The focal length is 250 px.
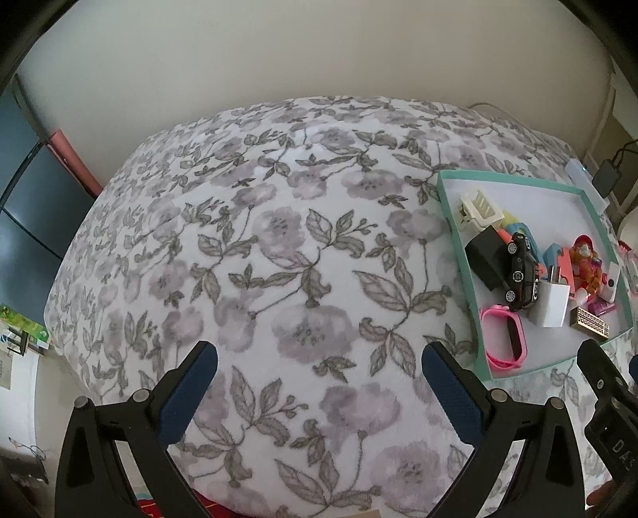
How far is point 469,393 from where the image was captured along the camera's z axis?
0.065 m

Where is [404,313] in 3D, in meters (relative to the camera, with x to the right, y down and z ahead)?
(0.079, 0.036, 0.213)

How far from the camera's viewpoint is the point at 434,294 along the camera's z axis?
0.215 metres

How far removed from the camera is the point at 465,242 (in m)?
0.228

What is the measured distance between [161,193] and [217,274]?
0.895 ft

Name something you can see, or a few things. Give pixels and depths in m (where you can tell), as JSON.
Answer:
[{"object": "teal-rimmed white tray", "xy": [451, 203]}, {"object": "floral blanket", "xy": [279, 247], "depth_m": 0.271}]

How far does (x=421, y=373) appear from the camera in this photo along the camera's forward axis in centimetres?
18.6

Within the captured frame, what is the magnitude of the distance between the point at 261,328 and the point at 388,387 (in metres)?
0.130

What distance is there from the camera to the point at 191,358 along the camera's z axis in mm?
88

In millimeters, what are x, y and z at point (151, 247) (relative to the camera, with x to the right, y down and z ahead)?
(-261, -42, 320)

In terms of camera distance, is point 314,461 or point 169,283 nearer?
point 314,461

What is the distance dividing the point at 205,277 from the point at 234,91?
0.528 metres

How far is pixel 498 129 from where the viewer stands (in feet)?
1.026

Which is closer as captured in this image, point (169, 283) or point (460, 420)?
point (460, 420)

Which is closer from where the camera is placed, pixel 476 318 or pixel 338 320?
pixel 476 318

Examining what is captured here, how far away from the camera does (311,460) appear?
0.548 feet

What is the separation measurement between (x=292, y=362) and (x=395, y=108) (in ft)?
1.517

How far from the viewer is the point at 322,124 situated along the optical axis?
371 millimetres
